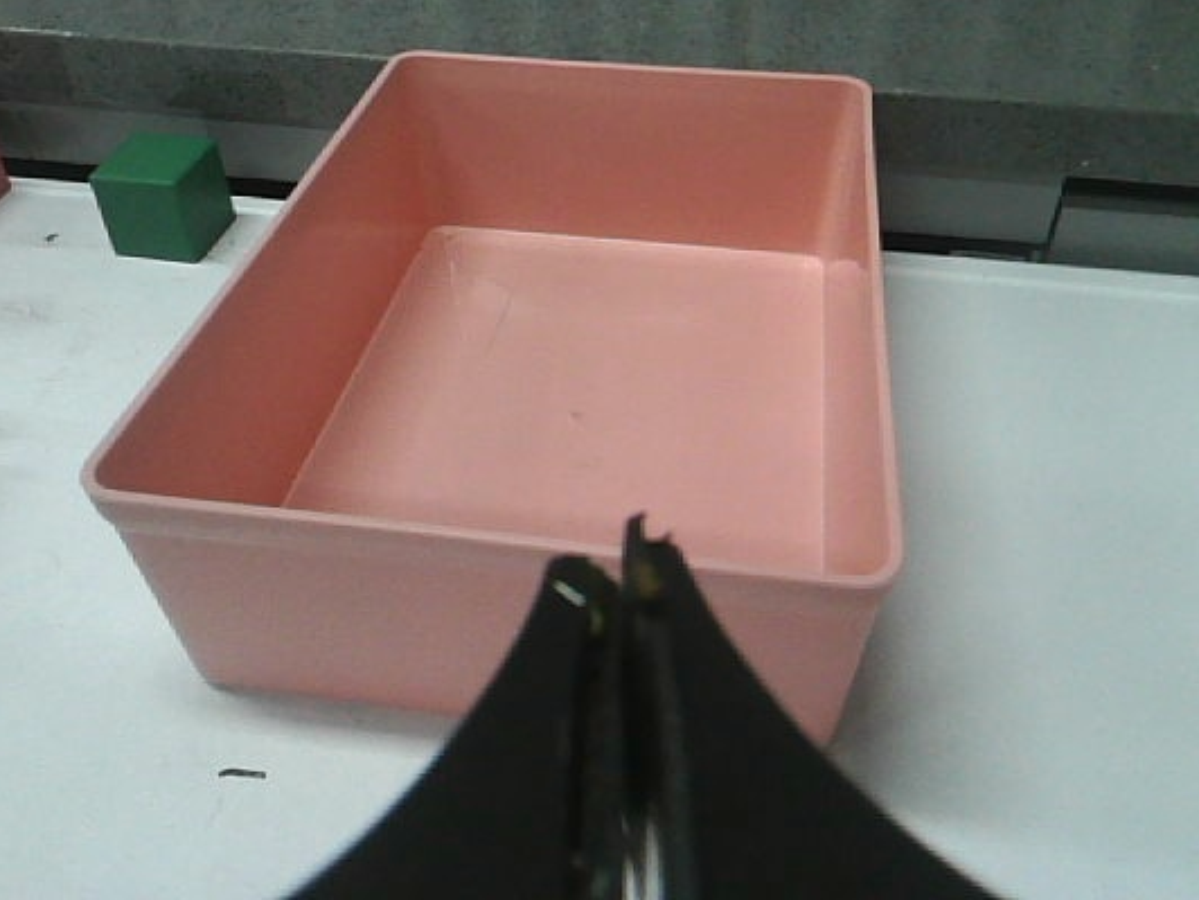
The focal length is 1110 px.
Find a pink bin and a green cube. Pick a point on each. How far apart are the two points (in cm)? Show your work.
Pink bin: pixel (555, 301), depth ≈ 56.4 cm
Green cube: pixel (161, 188), depth ≈ 57.1 cm
Offset across the image ≈ 21.0 cm
Depth offset = 57.1 - 56.4 = 0.7 cm
Total distance = √(offset across the image² + depth offset²) = √(21.0² + 0.7²) = 21.0 cm
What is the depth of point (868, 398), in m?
0.38
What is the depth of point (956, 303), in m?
0.57
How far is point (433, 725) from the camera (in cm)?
37.9
